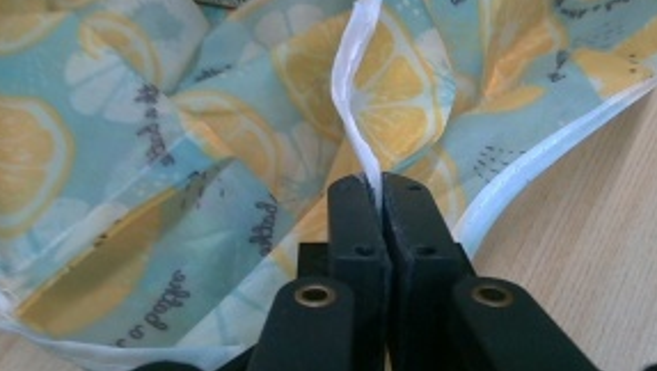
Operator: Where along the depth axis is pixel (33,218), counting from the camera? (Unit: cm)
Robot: About 11.8cm from the camera.
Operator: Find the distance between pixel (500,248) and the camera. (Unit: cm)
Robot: Maybe 16.3cm.
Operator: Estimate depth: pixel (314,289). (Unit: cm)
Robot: Approximately 7.4cm.
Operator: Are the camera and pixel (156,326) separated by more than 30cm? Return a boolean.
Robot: false
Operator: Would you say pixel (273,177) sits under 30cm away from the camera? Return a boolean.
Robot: true
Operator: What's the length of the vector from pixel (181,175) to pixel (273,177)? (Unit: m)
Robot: 0.030m
